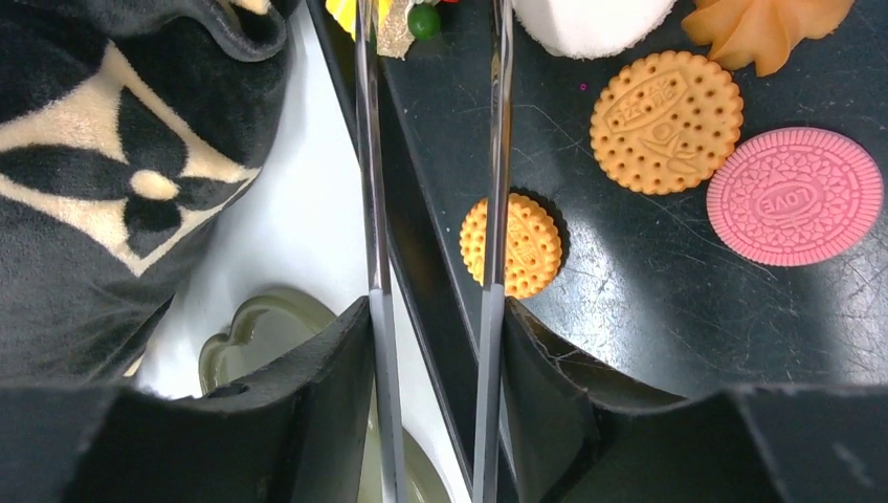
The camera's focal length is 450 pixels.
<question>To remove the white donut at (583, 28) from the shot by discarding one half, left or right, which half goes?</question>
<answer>Right.</answer>
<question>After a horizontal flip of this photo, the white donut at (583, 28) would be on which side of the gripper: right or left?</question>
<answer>Left.</answer>
